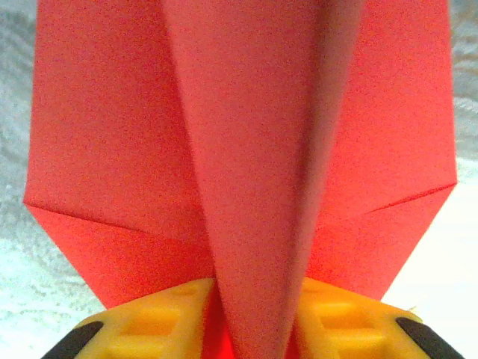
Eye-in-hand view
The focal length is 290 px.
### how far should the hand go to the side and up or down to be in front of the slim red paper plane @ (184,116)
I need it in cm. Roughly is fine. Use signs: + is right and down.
-2, -5

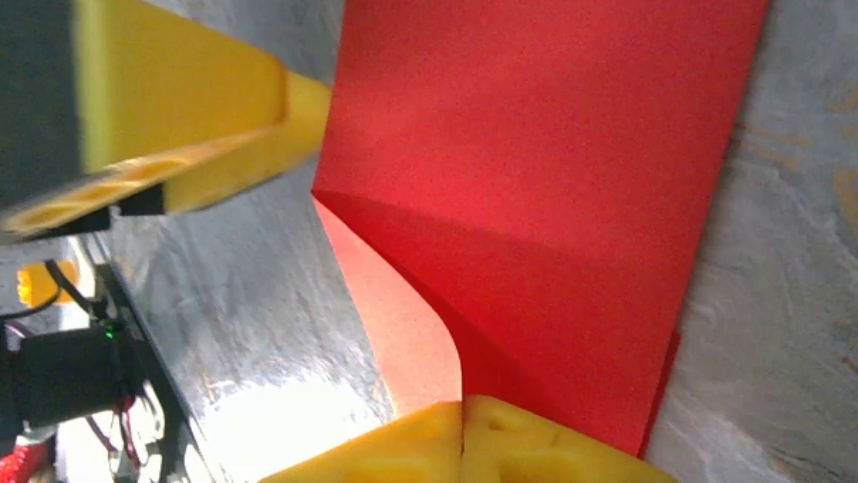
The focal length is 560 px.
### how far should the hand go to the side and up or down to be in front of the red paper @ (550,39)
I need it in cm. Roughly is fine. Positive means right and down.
2, -6

